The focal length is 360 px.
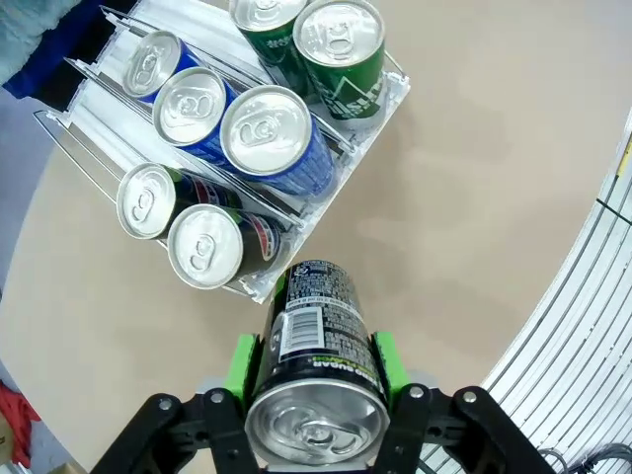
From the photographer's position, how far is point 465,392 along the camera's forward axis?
10.1 cm

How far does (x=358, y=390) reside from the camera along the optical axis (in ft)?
0.332

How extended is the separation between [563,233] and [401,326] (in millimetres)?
183

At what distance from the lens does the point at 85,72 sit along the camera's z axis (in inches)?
14.50

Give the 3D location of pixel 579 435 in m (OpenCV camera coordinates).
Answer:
(0.418, 0.312, 0.392)

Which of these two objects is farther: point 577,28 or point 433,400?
point 577,28

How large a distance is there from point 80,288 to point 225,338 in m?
0.214

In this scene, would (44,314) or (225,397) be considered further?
(44,314)

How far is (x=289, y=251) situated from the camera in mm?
322

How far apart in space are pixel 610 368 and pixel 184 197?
1.991 ft

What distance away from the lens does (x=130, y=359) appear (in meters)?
0.367

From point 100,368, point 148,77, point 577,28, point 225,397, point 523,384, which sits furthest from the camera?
point 523,384

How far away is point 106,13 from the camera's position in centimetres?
33.6

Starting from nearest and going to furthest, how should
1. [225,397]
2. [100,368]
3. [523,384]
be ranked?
[225,397] → [100,368] → [523,384]

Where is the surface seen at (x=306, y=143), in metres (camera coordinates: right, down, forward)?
(-0.006, -0.052, 0.186)

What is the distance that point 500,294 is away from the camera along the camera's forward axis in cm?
29.8

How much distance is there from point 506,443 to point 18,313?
62.5 cm

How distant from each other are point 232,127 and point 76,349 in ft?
1.298

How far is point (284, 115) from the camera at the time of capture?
0.186m

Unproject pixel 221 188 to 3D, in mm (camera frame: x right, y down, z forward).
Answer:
(-81, -44, 294)

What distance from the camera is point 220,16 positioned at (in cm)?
34.0

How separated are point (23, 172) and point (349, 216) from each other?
210.1cm

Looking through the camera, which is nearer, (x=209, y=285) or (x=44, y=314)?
(x=209, y=285)
